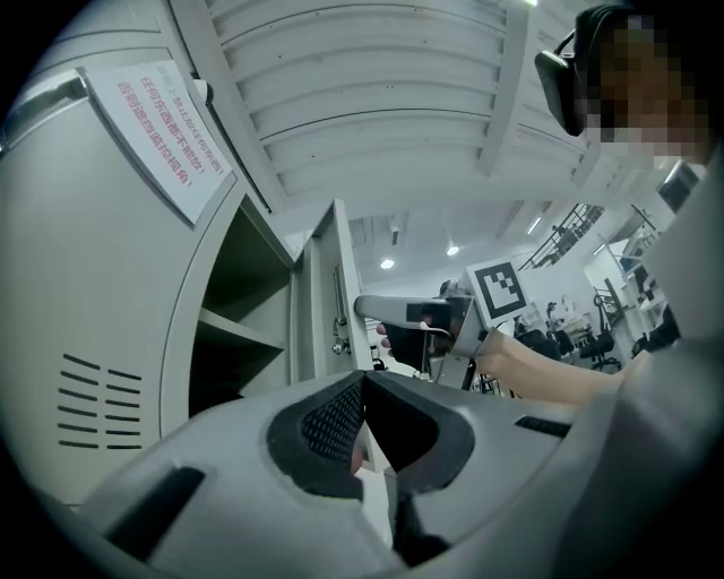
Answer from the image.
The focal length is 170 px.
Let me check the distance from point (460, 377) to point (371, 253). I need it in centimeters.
538.9 centimeters
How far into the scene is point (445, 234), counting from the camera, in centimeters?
485.2 centimeters
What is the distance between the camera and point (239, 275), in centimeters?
46.3 centimeters
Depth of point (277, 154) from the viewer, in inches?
39.0 inches
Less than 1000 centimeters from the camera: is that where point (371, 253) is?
Yes
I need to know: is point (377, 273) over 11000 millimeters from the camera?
No
